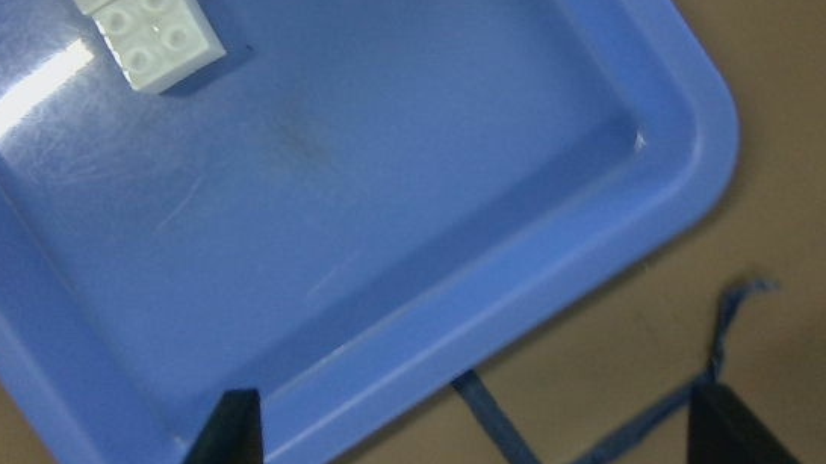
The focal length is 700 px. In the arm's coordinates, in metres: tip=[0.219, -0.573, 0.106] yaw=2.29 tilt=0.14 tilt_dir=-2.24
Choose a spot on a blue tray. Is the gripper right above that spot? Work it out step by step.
Blue tray: pixel (462, 112)
Spot straight below the gripper: (461, 330)
Offset right in the picture ≈ 0.003 m
Offset up in the picture ≈ 0.077 m
Picture right, in the arm's axes = (cos(yaw), sin(yaw)) = (cos(2.29), sin(2.29)) = (-0.659, 0.752)
Picture up, in the arm's axes = (-sin(yaw), cos(yaw)) = (-0.752, -0.659)
Move = offset right * picture right + offset up * picture up = 0.003 * (-0.659, 0.752) + 0.077 * (-0.752, -0.659) = (-0.060, -0.048) m
Target = tip + move = (0.219, -0.573) + (-0.060, -0.048) = (0.159, -0.621) m
Length of the move = sqrt((-0.060)^2 + (-0.048)^2) = 0.077 m
Lined up (within 0.02 m)? 0.077 >= 0.02, so no
